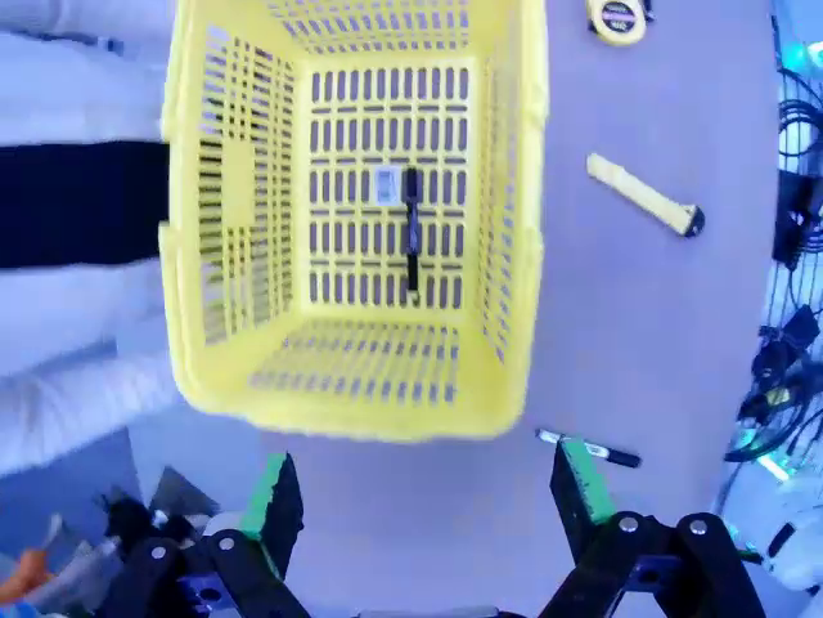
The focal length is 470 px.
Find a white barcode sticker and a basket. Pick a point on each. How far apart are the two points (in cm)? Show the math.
White barcode sticker: at (387, 174), depth ≈ 45.2 cm
Basket: at (301, 102), depth ≈ 44.3 cm
Difference across the image ≈ 12.1 cm
Depth difference = 45.2 − 44.3 = 0.9 cm
Total distance = √(difference across the image² + depth difference²) = √(12.1² + 0.9²) = 12.1 cm
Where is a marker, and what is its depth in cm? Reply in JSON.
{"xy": [612, 456], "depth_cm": 49.2}
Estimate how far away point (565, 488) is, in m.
0.13
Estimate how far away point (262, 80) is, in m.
0.37
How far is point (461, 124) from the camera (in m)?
0.43
